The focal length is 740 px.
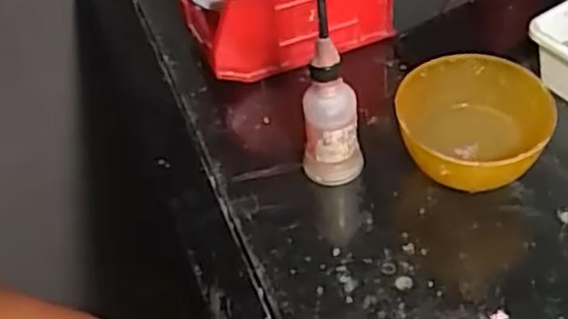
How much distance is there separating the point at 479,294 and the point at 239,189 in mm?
188

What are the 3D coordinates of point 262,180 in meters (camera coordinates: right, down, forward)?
(-0.014, 0.014, 0.557)

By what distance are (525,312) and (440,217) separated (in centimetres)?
9.1

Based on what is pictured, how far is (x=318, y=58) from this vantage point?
18.83 inches

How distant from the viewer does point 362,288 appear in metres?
0.481

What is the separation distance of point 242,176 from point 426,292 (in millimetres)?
165

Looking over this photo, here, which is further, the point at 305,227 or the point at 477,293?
the point at 305,227

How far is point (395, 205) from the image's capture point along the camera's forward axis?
522 mm

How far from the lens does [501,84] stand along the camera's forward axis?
0.535 m

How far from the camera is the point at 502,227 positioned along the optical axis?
50.4 centimetres

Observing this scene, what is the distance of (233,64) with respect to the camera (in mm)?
613

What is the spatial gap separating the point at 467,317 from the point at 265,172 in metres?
0.187

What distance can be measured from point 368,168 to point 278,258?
0.331ft

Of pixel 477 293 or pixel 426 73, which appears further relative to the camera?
pixel 426 73

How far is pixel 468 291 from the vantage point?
1.543 feet

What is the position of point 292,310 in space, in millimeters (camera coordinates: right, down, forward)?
(7, 94, 478)

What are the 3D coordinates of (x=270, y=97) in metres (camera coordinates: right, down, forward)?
(-0.010, -0.052, 0.625)

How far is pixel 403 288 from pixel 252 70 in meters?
0.239

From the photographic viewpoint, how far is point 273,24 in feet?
1.966
